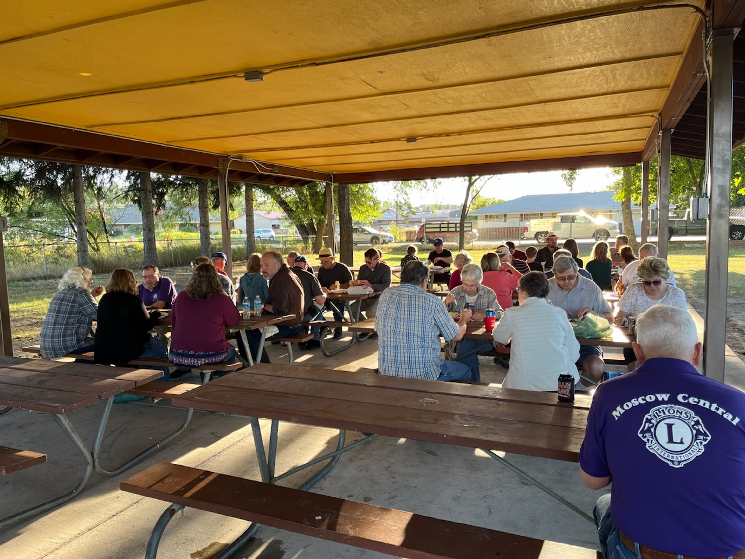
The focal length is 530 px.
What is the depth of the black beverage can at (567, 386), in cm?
257.8
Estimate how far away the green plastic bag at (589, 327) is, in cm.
411.3
